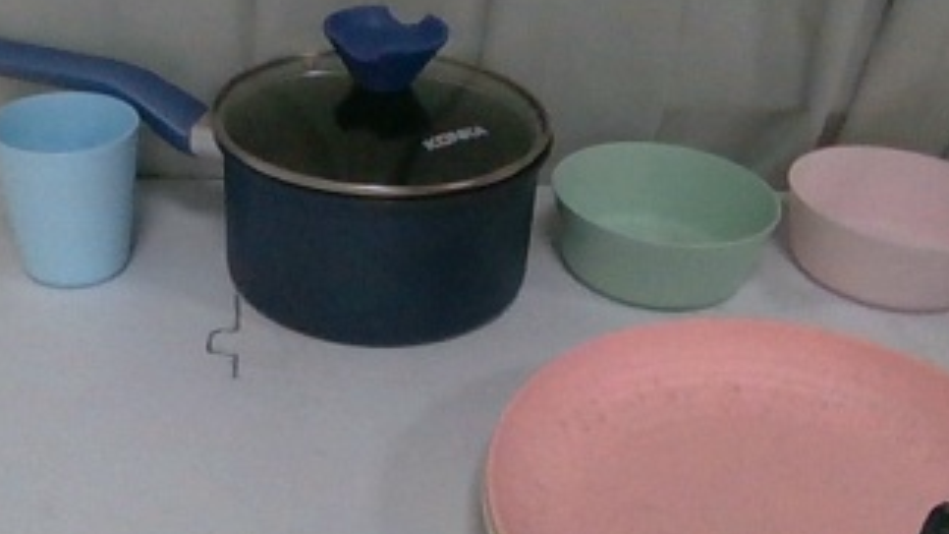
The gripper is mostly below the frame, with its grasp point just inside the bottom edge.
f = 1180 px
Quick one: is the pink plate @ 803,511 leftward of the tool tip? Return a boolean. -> false
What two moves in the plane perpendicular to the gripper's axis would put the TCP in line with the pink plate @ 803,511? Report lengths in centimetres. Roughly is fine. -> 19 cm to the right, then 25 cm down
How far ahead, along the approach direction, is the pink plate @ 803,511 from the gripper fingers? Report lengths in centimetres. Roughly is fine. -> 28 cm
